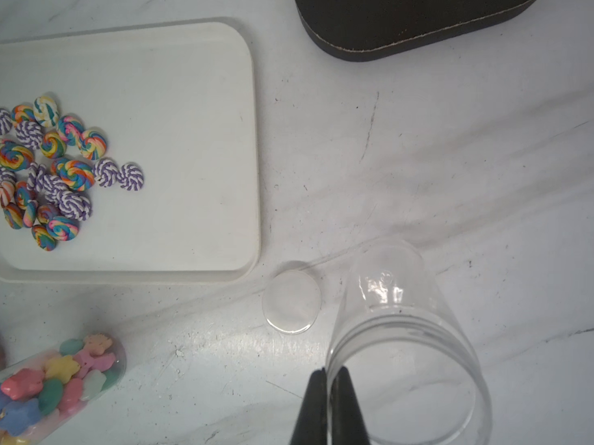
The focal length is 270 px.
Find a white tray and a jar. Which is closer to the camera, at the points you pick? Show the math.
White tray: pixel (160, 85), depth ≈ 26.3 cm
Jar: pixel (8, 410), depth ≈ 20.4 cm
Comparison: 20.4 < 26.3
Closer: jar
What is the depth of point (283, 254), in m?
0.265
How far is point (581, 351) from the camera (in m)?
0.242
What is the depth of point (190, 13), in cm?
25.6
